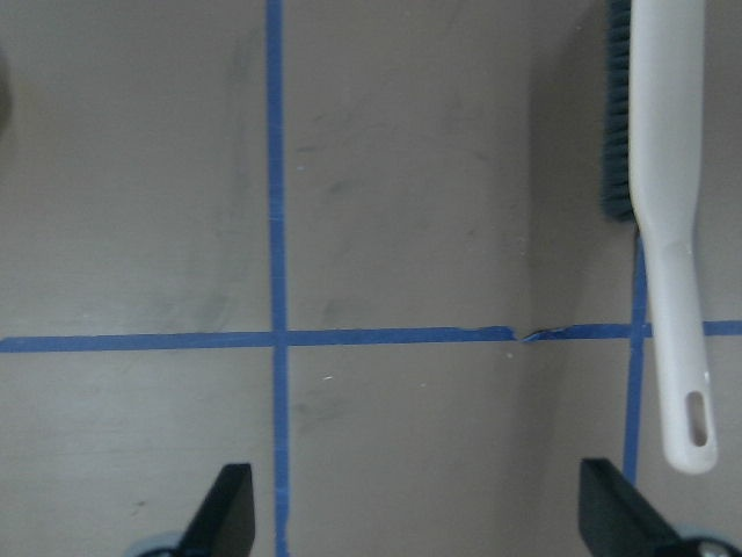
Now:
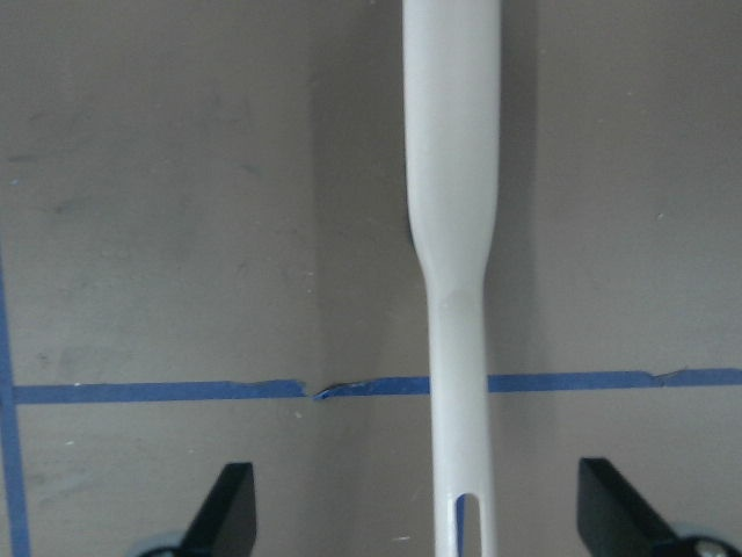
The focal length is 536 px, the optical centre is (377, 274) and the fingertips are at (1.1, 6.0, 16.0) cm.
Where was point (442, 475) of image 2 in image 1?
[671, 378]
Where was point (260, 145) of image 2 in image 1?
[489, 138]
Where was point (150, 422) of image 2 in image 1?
[391, 361]
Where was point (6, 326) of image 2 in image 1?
[285, 282]
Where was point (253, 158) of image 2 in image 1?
[483, 148]
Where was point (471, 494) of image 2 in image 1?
[697, 392]
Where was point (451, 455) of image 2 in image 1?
[679, 363]
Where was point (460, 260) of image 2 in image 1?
[677, 218]
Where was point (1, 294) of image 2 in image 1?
[284, 256]
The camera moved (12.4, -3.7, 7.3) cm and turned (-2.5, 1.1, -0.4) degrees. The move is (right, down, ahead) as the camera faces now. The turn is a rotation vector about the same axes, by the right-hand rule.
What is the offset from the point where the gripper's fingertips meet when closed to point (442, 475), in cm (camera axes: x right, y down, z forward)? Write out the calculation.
In image 1: (671, 378)
Lens distortion: small
With the camera's turn undone = (671, 378) rotated by (2.5, -1.1, 0.4) degrees = (655, 355)
Shift in x = 655 − 442 = 213 px
Pixels from centre = 655 − 377 = 278 px
Depth = (focal length × move right − pixels from centre × move ahead) ÷ shift = (536 × 12.4 − 278 × 7.3) ÷ 213 = (6646.4 − 2029.4) ÷ 213 = 4617 ÷ 213 = 21.7 cm
Right of the camera = (x − centre x) × depth ÷ focal length = (442 − 377) × 21.7 ÷ 536 = 2.6 cm
Down from the camera = (y − centre y) × depth ÷ focal length = (475 − 274) × 21.7 ÷ 536 = 8.1 cm
From the fingertips = (right, down, depth) − fingertips = (2.6, 8.1, 21.7) − (1.1, 6.0, 16.0) = (1.5, 2.1, 5.7) cm
Between the fingers? no
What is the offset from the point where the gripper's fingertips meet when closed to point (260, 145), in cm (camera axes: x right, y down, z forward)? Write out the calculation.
In image 1: (489, 138)
Lens distortion: small
With the camera's turn undone = (489, 138) rotated by (2.5, -1.1, 0.4) degrees = (481, 114)
Shift in x = 481 − 260 = 221 px
Pixels from centre = 481 − 377 = 104 px
Depth = (focal length × move right − pixels from centre × move ahead) ÷ shift = (536 × 12.4 − 104 × 7.3) ÷ 221 = (6646.4 − 759.2) ÷ 221 = 5887.2 ÷ 221 = 26.6 cm
Right of the camera = (x − centre x) × depth ÷ focal length = (260 − 377) × 26.6 ÷ 536 = -5.8 cm
Down from the camera = (y − centre y) × depth ÷ focal length = (145 − 274) × 26.6 ÷ 536 = -6.4 cm
From the fingertips = (right, down, depth) − fingertips = (-5.8, -6.4, 26.6) − (1.1, 6.0, 16.0) = (-6.9, -12.4, 10.6) cm
Between the fingers? no
